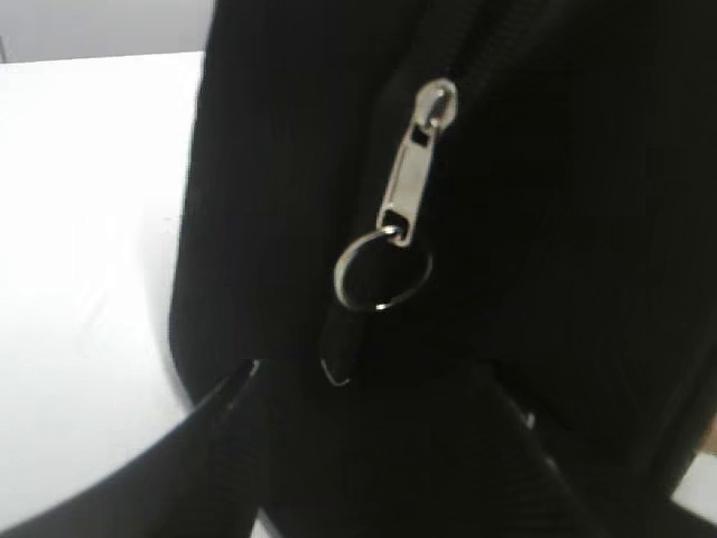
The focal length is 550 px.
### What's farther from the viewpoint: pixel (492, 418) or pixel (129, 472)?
pixel (492, 418)

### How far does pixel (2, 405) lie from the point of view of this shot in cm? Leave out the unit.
19.9

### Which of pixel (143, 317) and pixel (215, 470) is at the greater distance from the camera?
pixel (143, 317)

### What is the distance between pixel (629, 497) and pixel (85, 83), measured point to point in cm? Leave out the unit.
40.1

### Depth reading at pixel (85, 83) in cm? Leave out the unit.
37.3

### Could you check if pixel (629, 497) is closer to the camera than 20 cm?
yes

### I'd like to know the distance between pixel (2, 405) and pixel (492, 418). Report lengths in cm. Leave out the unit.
18.4

